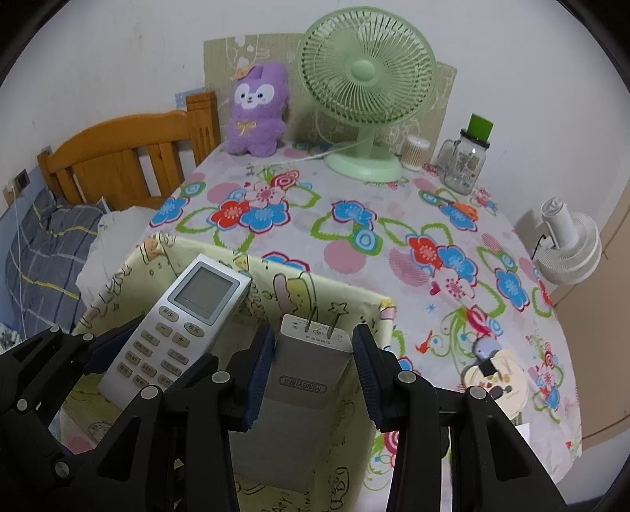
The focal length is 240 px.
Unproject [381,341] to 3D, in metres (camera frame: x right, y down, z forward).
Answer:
(0.039, 0.040, 0.129)

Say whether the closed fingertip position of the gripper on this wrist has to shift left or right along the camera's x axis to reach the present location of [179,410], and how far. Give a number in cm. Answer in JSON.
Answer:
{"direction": "left", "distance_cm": 4.6}

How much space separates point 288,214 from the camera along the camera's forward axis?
346mm

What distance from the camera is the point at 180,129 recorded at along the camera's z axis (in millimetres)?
475

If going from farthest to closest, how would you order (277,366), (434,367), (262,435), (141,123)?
(141,123), (434,367), (262,435), (277,366)

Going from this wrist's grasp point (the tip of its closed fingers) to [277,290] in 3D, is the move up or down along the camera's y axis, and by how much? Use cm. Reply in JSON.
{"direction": "up", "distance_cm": 2.3}

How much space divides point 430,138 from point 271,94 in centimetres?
39.5

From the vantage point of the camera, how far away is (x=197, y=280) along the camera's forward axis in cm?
14.7

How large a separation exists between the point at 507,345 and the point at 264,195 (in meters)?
0.42

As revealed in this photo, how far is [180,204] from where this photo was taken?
0.35 m

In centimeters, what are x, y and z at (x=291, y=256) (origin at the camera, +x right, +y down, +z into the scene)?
(-2.6, -1.6, 29.3)

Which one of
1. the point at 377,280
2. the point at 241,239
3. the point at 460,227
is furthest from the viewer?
the point at 460,227

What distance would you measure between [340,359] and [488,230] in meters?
0.43

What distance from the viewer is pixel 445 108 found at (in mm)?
429

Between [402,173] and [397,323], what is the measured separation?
14.22 inches

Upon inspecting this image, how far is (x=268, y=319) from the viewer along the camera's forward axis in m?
0.19

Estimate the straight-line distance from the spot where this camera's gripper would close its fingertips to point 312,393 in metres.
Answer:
0.04

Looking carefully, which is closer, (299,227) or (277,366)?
(277,366)

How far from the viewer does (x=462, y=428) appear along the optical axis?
57mm

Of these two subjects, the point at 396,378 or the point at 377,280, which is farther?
the point at 377,280

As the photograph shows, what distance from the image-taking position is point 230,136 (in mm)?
444

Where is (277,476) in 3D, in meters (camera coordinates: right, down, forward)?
(-0.028, 0.163, 0.138)

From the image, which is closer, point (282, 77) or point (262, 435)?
point (262, 435)

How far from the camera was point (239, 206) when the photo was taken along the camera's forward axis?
0.35 meters

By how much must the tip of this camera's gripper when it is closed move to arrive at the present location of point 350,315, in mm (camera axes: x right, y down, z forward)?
(24, -6, 31)

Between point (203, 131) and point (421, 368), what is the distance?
2.094 feet

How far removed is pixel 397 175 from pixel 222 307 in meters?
0.44
